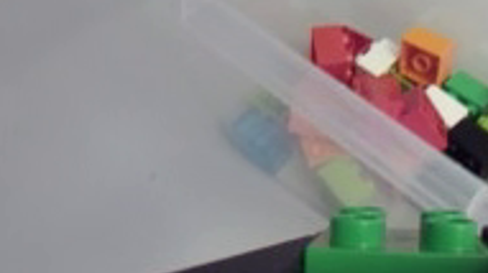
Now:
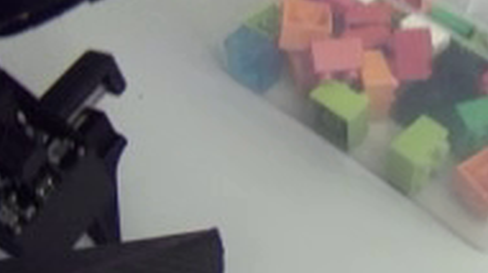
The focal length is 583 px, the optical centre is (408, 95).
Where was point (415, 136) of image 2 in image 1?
hidden
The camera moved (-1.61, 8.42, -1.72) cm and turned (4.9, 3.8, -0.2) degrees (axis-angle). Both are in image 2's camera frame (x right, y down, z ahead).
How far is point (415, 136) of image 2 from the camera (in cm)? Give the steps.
Match in image 1: hidden, so can't triangulate
Depth by eye ≈ 29.4 cm
